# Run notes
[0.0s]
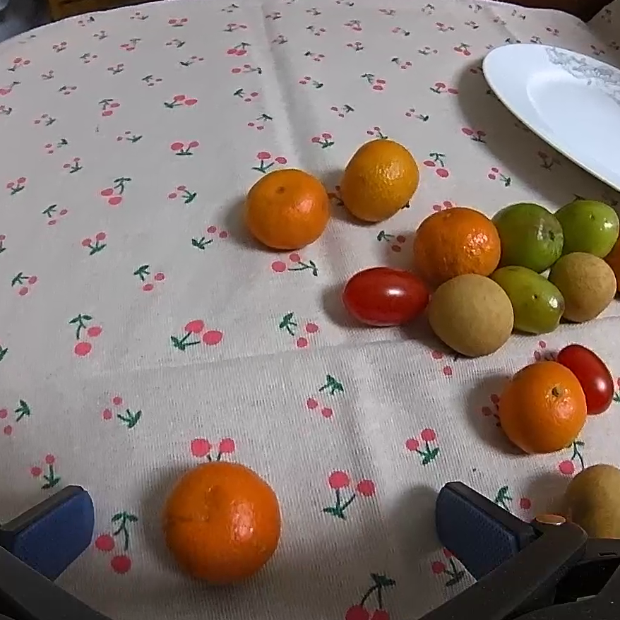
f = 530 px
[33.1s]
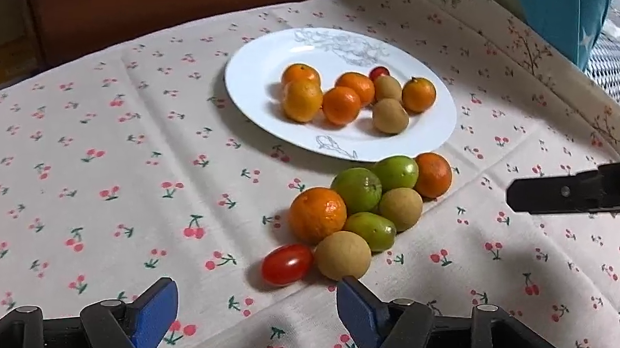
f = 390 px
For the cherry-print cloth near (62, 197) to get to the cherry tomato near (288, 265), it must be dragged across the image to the right.
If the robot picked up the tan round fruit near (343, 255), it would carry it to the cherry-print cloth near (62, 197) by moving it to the left in the frame.
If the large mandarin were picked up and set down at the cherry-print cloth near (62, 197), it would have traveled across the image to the left.
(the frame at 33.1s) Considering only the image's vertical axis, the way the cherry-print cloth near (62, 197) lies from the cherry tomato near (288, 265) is up.
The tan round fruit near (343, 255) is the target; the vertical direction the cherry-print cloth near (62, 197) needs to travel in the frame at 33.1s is down.
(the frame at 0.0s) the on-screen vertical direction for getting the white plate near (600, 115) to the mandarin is down
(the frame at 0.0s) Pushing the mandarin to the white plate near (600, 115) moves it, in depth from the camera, farther
